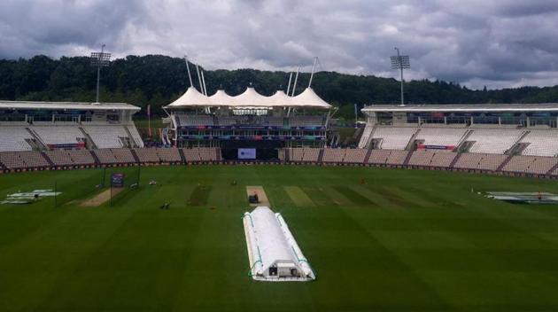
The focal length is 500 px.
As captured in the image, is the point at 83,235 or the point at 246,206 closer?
the point at 83,235

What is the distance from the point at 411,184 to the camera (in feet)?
181

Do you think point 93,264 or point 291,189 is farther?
point 291,189

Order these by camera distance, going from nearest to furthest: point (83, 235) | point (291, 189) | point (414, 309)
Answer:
1. point (414, 309)
2. point (83, 235)
3. point (291, 189)

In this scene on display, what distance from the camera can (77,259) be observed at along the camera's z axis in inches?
973

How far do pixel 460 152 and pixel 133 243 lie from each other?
62.0 meters

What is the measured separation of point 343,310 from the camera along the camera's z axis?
18672 mm

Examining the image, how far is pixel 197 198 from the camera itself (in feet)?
144

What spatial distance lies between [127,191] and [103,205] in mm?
7875

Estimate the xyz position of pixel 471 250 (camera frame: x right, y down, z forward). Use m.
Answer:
(10.52, 5.15, 27.33)

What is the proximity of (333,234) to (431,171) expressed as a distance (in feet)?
144

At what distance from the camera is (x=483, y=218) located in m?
36.2

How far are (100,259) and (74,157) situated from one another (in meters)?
52.1

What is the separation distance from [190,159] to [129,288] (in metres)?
59.5

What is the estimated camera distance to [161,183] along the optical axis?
54.3 m

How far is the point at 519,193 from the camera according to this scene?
4856 centimetres

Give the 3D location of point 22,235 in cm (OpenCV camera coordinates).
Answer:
(-1509, 467, 2945)

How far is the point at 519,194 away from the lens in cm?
4784

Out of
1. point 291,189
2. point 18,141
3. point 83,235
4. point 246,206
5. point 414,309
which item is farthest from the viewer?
point 18,141

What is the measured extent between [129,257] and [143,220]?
9270mm

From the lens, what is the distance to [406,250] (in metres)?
27.2

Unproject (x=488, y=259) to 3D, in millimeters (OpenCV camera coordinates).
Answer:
(10732, 5287, 25641)
